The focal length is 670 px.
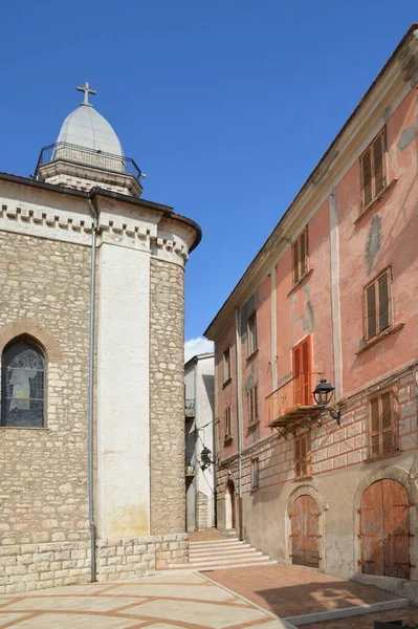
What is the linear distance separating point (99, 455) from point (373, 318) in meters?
6.54

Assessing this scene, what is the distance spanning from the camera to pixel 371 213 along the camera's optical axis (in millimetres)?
13148

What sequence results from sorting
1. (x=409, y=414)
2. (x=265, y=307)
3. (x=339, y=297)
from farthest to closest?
(x=265, y=307) > (x=339, y=297) > (x=409, y=414)

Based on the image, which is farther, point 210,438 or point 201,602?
point 210,438

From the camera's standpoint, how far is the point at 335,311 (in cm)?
1452

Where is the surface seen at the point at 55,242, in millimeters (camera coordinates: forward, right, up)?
(15352, -3520, 1640)

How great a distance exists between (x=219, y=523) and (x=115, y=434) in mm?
10551

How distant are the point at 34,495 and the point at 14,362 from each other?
2841mm

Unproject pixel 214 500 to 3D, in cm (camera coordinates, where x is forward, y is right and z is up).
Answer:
(2728, 21, -755)

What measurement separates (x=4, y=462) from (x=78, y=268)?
4.59m

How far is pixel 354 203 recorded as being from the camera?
1398 centimetres

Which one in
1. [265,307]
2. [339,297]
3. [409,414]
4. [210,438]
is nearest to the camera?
[409,414]

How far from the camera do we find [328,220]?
15281 mm

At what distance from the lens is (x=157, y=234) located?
16828 millimetres

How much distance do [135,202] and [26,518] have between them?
745 centimetres

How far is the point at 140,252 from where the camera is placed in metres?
16.1

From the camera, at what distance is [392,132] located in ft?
41.2

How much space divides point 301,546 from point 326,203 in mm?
8064

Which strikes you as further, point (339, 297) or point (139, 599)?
point (339, 297)

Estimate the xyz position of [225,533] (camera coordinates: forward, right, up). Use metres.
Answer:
(21.95, 0.55, -7.14)

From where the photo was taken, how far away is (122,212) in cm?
1599

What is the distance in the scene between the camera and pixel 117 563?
14219mm

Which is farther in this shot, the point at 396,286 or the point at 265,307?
the point at 265,307
